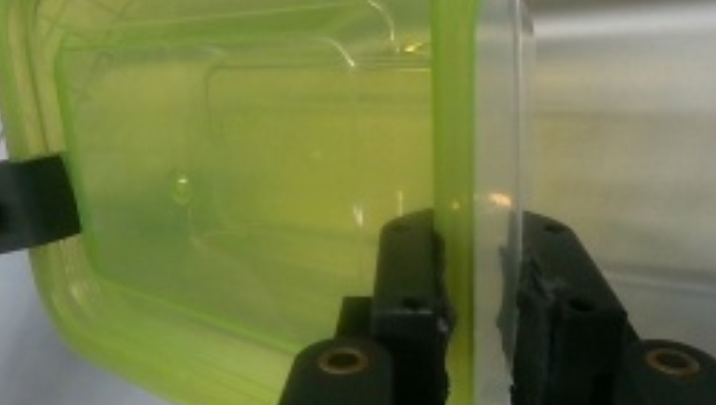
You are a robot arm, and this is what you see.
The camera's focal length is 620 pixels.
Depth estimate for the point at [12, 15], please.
18.4 cm.
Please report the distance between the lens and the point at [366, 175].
15.4 cm.
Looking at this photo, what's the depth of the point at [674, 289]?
15.2 cm.
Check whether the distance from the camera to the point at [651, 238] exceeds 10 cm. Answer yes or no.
Yes.
